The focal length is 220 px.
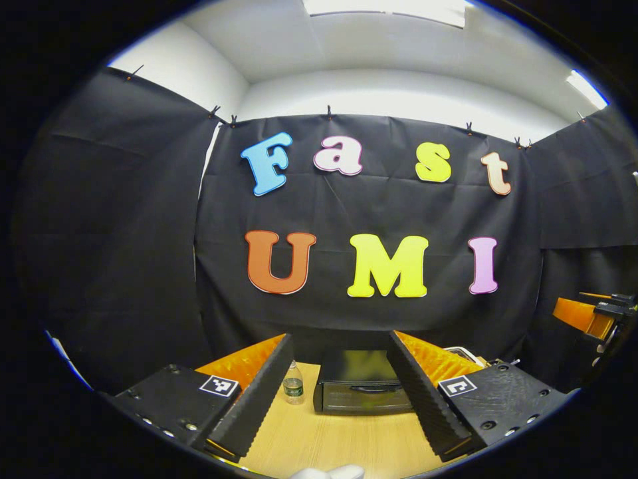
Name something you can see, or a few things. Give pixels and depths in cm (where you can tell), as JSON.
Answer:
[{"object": "electric oven", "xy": [363, 382], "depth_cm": 37.7}, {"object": "table", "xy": [333, 442]}, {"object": "water bottle", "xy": [294, 384]}]

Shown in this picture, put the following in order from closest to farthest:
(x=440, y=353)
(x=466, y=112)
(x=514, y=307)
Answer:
(x=440, y=353) → (x=514, y=307) → (x=466, y=112)

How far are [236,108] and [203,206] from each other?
29.11 inches

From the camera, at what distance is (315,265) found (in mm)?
829

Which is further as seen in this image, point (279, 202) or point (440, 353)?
point (279, 202)

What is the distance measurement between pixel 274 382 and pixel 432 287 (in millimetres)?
846

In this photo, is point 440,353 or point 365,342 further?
point 365,342

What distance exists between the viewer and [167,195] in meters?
0.670

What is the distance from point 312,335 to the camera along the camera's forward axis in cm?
79.4

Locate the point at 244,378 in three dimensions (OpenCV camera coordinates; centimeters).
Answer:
(-4.0, 7.6, 7.9)

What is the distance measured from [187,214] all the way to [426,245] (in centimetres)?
101.2

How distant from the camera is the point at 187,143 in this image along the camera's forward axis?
71.6 cm

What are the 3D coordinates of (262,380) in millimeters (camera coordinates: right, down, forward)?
(-31, 79, 81)

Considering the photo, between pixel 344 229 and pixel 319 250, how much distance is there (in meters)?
0.136

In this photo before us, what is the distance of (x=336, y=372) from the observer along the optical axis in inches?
17.00

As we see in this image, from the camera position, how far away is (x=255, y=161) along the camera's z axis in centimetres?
89.3

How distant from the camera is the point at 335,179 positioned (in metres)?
0.846

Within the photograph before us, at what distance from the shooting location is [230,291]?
2.765 ft
